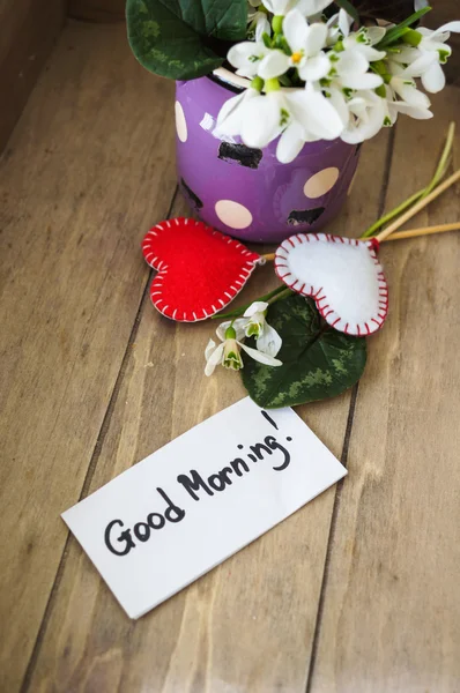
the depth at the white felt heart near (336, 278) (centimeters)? 39.0 cm
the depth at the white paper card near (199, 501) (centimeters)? 36.7 cm
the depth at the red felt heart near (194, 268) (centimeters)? 40.2 cm
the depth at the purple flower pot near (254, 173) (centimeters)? 38.2 cm
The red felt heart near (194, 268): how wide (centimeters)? 4.2 cm
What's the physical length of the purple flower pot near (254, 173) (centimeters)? 6.8 cm
